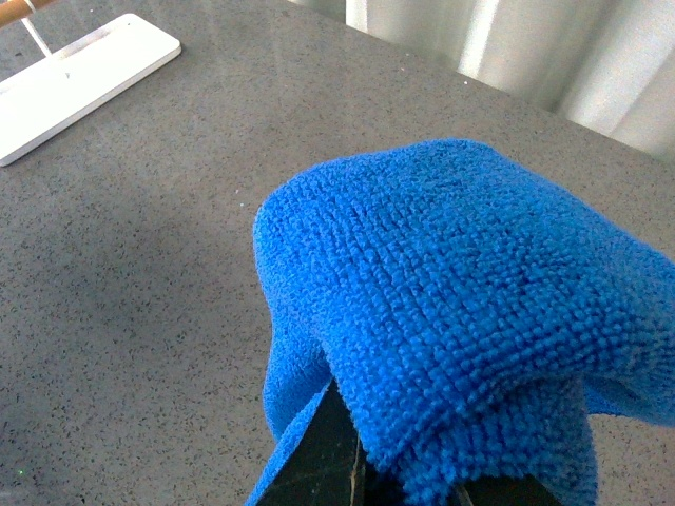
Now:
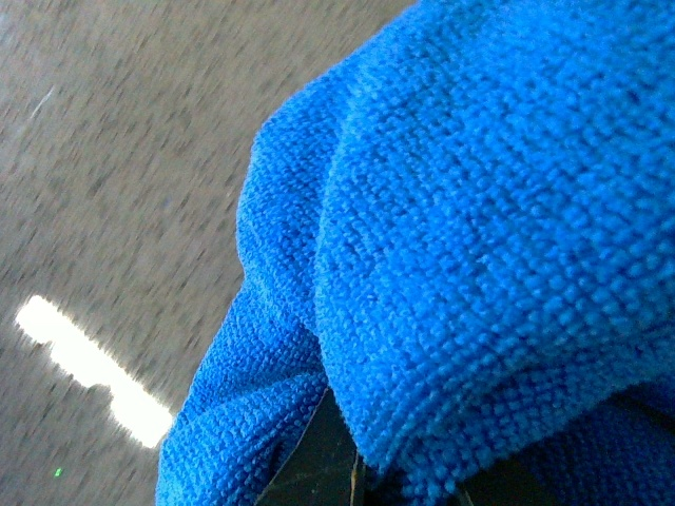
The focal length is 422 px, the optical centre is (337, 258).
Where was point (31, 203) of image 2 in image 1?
[178, 211]
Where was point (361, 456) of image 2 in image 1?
on the gripper
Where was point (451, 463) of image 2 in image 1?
on the gripper
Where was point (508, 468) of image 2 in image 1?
on the gripper
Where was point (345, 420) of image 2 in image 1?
on the gripper
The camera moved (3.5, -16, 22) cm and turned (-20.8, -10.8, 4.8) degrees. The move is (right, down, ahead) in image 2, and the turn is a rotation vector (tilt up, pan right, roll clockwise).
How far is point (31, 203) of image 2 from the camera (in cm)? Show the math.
Same point in image 1: (178, 211)
Lens distortion: small
With the camera's turn undone = (178, 211) rotated by (20.8, 10.8, -4.8) degrees = (242, 61)
Parallax in x = 242 - 31 = 211 px
Pixels from centre = 242 - 337 = -95 px
Depth = (focal length · move right - pixels from centre · move ahead) / parallax = (422 · 3.5 - (-95) · 22) / 211 = (1477 - (-2090)) / 211 = 3567 / 211 = 16.9 cm
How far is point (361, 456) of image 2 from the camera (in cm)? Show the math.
Same point in image 1: it moves with the camera, so can't triangulate
Depth by eye ≈ 6.3 cm
